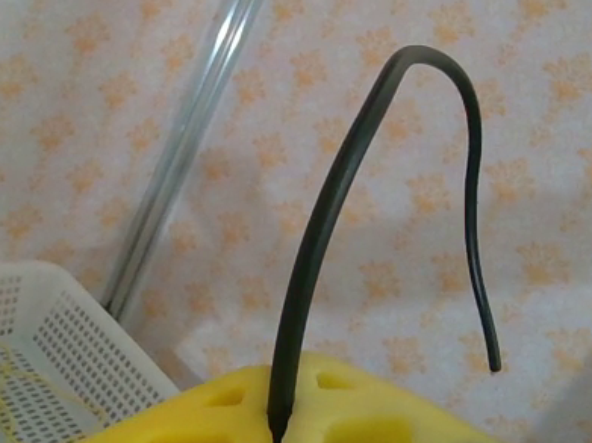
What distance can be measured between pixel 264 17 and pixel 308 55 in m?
0.087

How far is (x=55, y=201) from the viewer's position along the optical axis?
0.744 meters

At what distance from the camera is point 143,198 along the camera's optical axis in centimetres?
87.6

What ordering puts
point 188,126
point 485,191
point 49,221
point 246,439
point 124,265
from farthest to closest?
point 124,265, point 188,126, point 49,221, point 485,191, point 246,439

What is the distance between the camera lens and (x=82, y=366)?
0.724 m

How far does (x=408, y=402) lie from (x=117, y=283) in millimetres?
899

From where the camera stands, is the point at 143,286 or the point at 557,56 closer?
the point at 557,56

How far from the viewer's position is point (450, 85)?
0.668 metres

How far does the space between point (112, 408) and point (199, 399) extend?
2.221 feet

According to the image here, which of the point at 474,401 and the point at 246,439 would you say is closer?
the point at 246,439

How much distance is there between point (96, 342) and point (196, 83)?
361 mm

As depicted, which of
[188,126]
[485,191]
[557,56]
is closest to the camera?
[557,56]

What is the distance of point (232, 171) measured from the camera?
2.718 feet

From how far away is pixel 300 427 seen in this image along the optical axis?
0.071 m

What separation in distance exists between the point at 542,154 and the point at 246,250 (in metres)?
0.402

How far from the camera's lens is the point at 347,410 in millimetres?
75

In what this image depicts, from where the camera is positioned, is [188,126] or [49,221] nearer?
[49,221]

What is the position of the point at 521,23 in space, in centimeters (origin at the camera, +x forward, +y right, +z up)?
(62.3, 24.1, 21.2)

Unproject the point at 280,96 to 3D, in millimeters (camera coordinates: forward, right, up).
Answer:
(776, -20, 166)

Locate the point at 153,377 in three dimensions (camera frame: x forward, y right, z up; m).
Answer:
(0.678, -0.159, -0.173)

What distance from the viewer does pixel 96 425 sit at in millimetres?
697

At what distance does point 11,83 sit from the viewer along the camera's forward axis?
0.597 m

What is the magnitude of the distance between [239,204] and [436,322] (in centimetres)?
30.3
